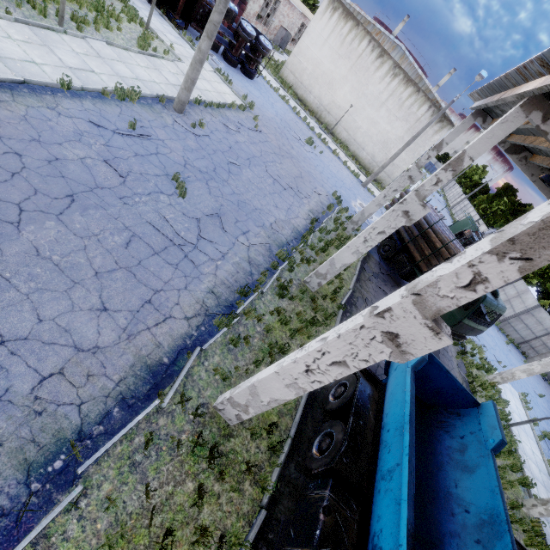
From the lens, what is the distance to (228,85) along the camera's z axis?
1817cm

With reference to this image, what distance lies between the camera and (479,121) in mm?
11852

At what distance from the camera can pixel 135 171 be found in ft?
28.3

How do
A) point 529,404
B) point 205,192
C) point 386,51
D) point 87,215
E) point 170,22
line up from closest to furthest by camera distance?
1. point 87,215
2. point 205,192
3. point 170,22
4. point 529,404
5. point 386,51

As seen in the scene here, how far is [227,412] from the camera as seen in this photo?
5867mm

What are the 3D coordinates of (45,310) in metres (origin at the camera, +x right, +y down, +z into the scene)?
(-4.29, 0.67, 5.16)

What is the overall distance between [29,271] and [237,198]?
747 centimetres

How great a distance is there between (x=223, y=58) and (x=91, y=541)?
26501 mm

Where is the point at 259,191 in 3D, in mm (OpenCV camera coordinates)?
(-702, -3909, 12828)

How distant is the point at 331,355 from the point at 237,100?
748 inches

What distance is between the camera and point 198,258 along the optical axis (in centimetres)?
815

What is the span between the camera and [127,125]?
31.6 ft

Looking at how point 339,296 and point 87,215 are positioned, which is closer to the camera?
point 87,215

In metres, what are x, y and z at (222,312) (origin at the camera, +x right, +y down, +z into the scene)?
(-1.37, 0.97, 7.12)

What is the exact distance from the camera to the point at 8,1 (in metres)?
9.48

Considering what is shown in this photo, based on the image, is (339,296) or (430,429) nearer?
(430,429)

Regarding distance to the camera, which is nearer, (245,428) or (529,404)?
(245,428)

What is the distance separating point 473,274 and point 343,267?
7134 mm

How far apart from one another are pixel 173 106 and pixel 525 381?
30833 millimetres

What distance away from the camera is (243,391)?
5.27m

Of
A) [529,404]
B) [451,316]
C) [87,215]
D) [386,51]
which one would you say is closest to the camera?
[87,215]

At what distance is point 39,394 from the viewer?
4426 mm

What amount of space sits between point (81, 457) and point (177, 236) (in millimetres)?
5547
